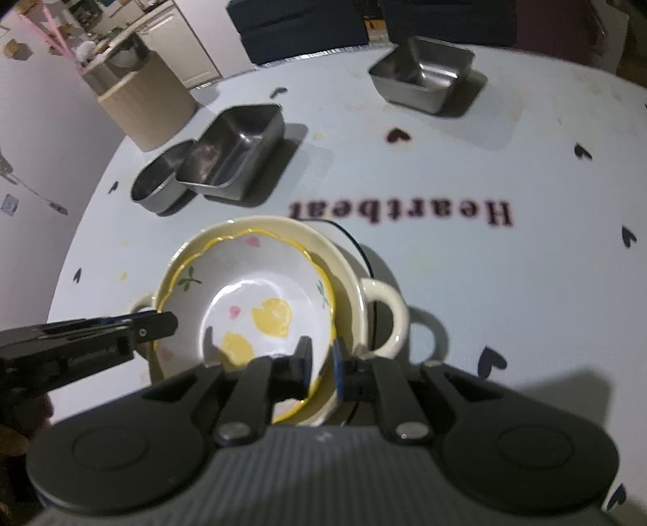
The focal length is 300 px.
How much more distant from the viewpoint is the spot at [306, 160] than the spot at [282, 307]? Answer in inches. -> ~4.7 inches
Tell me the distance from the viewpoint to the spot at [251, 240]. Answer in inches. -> ~7.6 inches
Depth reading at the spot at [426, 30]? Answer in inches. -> ~22.6 inches
